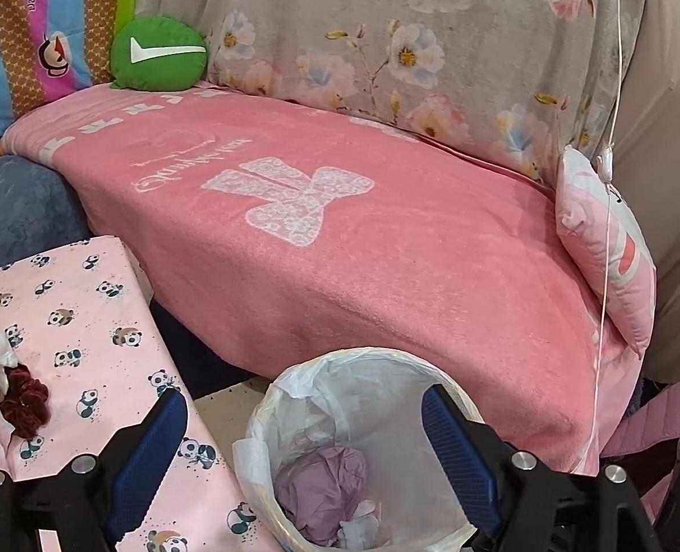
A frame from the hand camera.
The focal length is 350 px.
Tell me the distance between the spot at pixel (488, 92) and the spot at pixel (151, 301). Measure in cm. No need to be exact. 90
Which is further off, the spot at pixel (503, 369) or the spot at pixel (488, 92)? spot at pixel (488, 92)
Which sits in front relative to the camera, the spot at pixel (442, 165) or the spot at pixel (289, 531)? spot at pixel (289, 531)
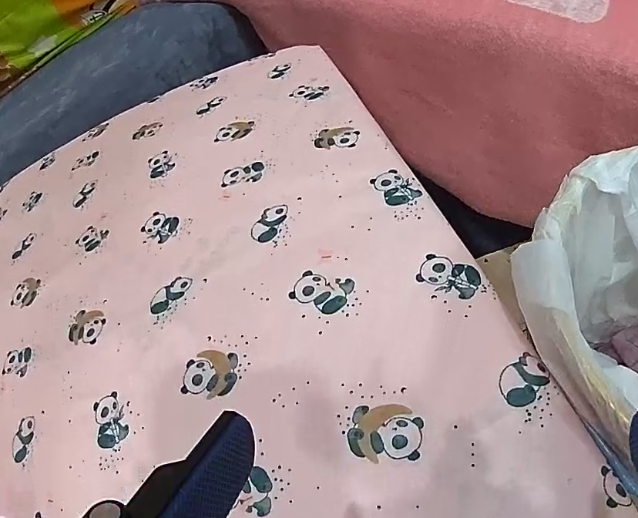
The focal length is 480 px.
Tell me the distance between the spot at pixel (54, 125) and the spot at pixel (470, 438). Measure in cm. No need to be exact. 70
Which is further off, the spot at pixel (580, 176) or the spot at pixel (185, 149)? spot at pixel (185, 149)
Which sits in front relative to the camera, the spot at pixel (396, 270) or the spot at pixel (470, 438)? spot at pixel (470, 438)
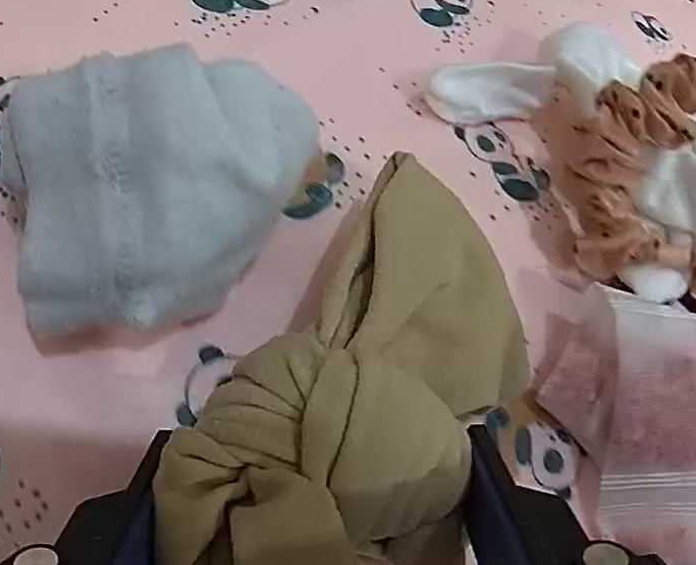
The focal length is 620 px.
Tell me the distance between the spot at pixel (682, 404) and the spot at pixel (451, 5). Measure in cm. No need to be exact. 17
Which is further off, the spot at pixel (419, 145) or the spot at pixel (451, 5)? spot at pixel (451, 5)
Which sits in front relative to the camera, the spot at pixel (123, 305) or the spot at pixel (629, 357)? spot at pixel (123, 305)
